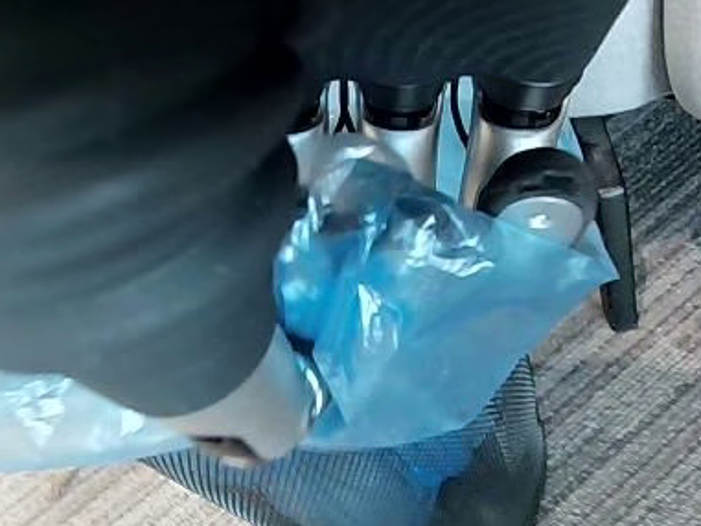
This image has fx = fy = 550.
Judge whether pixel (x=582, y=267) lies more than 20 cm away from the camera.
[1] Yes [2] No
2
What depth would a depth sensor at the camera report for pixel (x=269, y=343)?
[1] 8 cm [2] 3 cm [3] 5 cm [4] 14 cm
1
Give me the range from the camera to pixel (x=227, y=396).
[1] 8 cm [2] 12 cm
1
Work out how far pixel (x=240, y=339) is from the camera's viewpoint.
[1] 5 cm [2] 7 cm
2
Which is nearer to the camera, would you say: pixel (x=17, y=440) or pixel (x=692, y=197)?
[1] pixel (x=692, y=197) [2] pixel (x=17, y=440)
2
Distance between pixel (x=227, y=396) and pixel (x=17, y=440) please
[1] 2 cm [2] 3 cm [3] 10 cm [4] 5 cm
4
